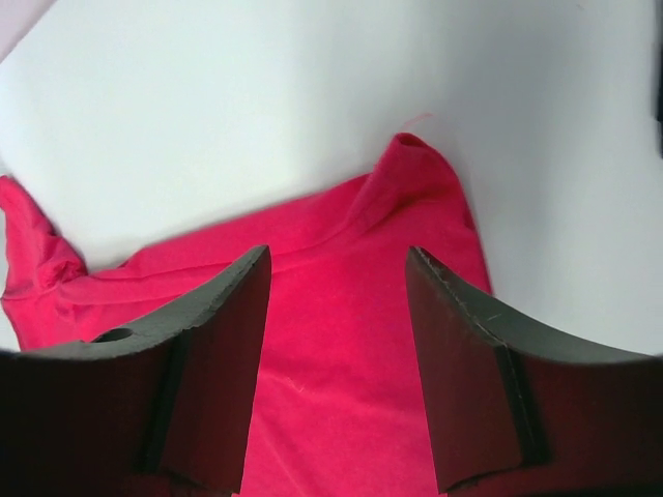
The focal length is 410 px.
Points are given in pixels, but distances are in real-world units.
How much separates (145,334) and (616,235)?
0.156 meters

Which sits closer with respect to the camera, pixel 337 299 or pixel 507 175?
pixel 507 175

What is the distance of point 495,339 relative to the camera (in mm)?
72

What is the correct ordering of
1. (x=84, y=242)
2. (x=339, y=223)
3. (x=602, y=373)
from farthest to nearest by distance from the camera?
(x=84, y=242)
(x=339, y=223)
(x=602, y=373)

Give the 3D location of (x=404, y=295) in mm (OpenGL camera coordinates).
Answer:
(33, -29, -195)

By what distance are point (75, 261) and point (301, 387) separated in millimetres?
312

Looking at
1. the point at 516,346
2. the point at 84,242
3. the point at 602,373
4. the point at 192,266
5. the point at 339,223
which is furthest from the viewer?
the point at 84,242

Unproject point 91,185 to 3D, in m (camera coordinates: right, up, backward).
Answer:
(-0.242, 0.048, -0.376)

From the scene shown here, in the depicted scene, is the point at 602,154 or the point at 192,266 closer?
the point at 602,154

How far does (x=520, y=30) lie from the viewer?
146 millimetres

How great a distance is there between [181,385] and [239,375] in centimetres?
3.8

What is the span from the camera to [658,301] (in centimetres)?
13.9

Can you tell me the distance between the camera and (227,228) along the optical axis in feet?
0.845

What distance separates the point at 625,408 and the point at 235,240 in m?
0.235

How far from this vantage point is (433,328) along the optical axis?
109mm

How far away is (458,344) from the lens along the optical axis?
87mm

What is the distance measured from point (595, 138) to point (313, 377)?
194 mm

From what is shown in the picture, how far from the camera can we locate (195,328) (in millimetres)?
74

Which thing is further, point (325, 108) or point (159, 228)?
point (159, 228)

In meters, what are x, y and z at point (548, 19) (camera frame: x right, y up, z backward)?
(0.075, 0.078, -0.140)

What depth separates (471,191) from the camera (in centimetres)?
16.7

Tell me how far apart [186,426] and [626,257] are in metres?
0.154

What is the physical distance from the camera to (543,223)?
153mm
